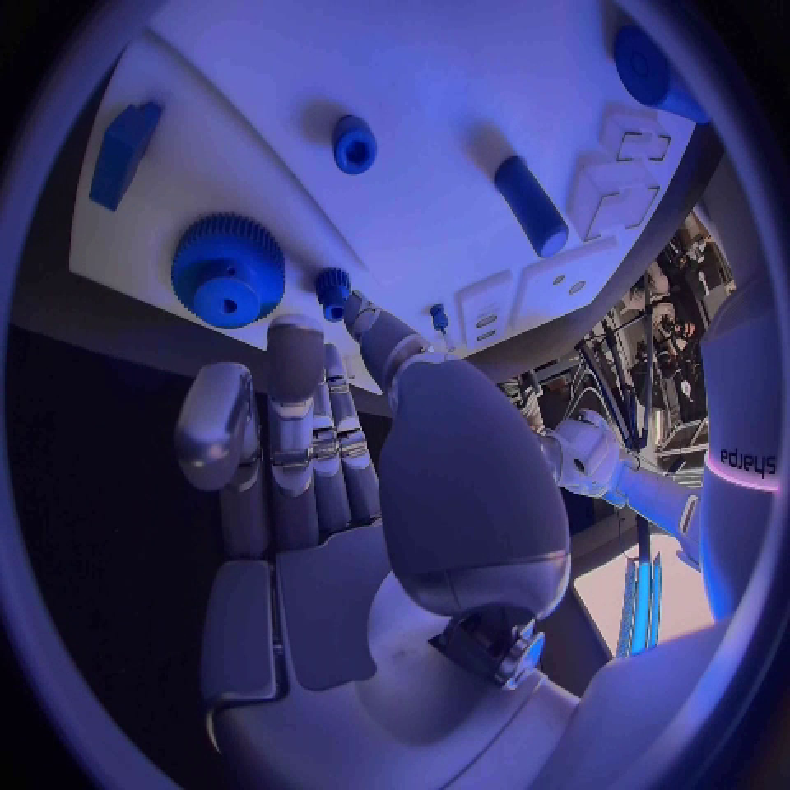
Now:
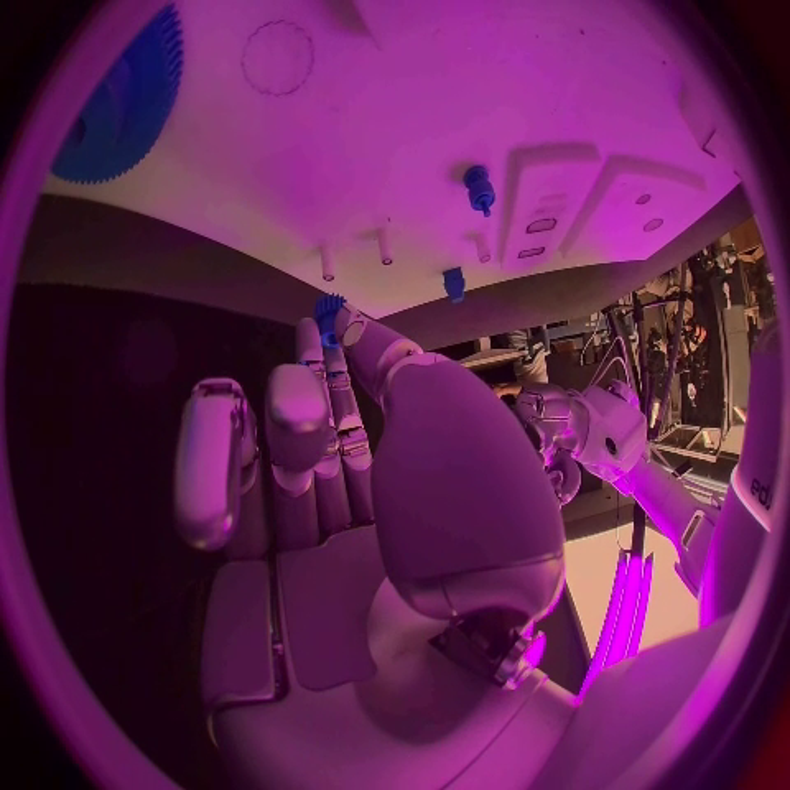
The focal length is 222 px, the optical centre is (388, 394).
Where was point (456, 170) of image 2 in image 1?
[425, 309]
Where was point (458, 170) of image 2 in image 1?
[426, 309]
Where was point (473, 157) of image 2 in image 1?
[434, 299]
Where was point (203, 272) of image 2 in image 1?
[260, 372]
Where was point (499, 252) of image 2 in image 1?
[463, 339]
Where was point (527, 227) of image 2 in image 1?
[476, 324]
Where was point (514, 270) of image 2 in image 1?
[478, 346]
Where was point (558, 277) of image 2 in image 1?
[518, 340]
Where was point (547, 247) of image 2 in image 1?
[496, 329]
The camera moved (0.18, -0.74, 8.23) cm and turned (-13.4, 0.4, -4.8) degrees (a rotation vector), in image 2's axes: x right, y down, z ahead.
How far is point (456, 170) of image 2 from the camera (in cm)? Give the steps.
Same point in image 1: (425, 309)
Lens distortion: too large to triangulate
Depth by eye ≈ 8.8 cm
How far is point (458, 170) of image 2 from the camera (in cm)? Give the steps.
Same point in image 1: (426, 309)
Lens distortion: too large to triangulate
Depth by eye ≈ 8.8 cm
